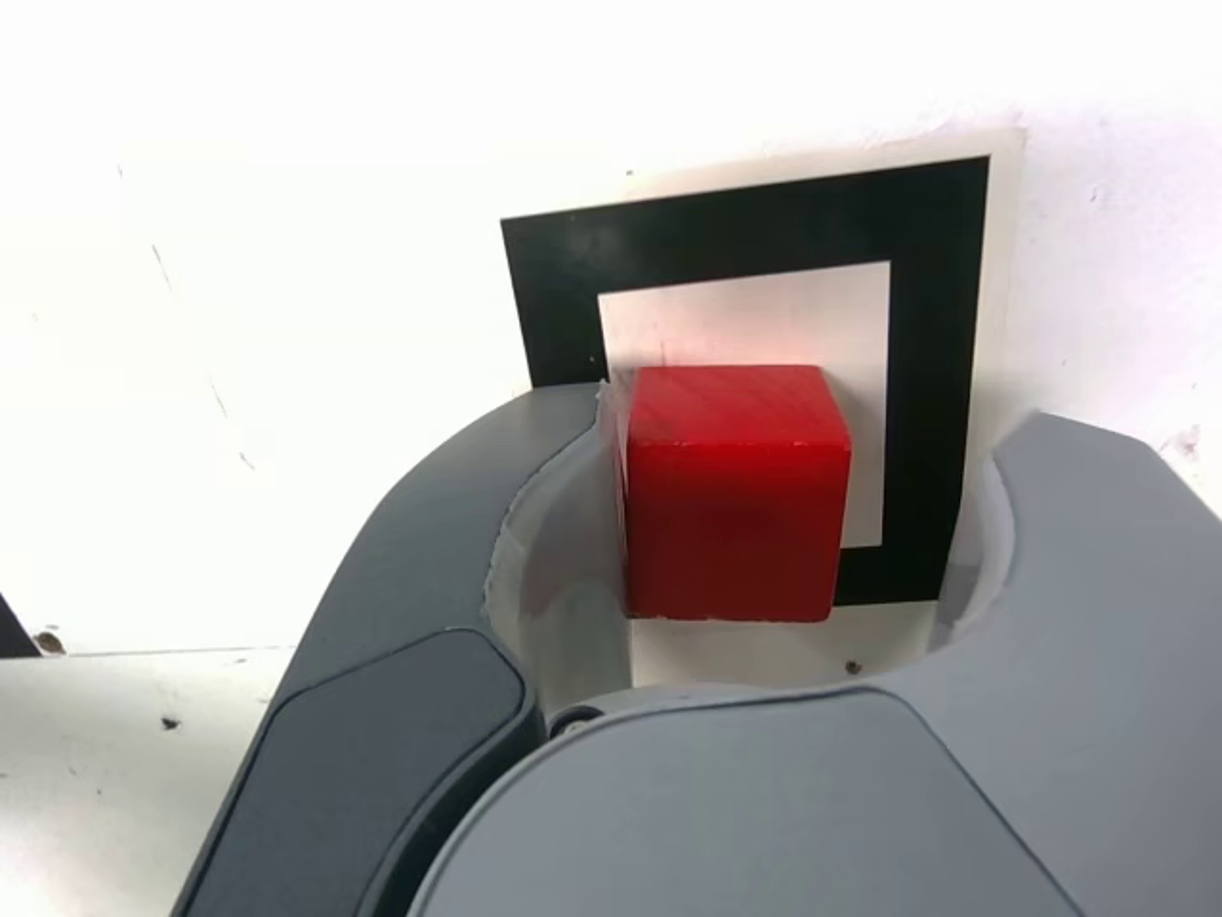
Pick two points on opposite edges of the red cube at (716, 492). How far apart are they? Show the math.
True span ≈ 3.8 cm
Opposite edges: (627, 492), (844, 492)
Span in pixels = 844 - 627 = 217 px
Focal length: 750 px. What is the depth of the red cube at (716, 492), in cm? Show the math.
Distance = focal length × true span / span in pixels = 750 × 3.8 / 217 = 13.1 cm
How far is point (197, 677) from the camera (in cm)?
22.6
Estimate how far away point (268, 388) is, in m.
0.18
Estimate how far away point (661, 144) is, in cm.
14.7
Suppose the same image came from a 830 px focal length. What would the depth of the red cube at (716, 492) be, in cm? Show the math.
Distance = focal length × true span / span in pixels = 830 × 3.8 / 217 = 14.5 cm
